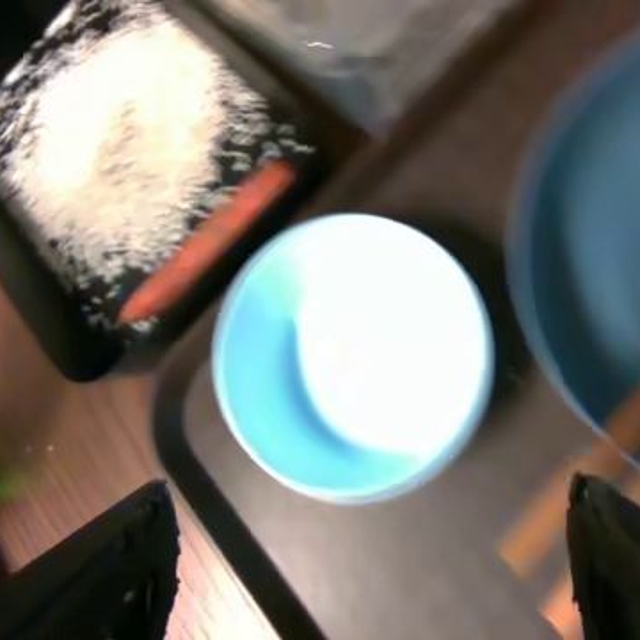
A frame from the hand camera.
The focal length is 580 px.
1. Relative to the brown serving tray located at (383,569), is the pale blue bowl located at (351,352) up or down in the image?
up
2. Is the brown serving tray located at (383,569) located right or left of the gripper in the camera view?
right
3. Does a forward move of 0.4 m leave the gripper's fingertips short of the pale blue bowl located at (351,352)? Answer yes or no.
No.
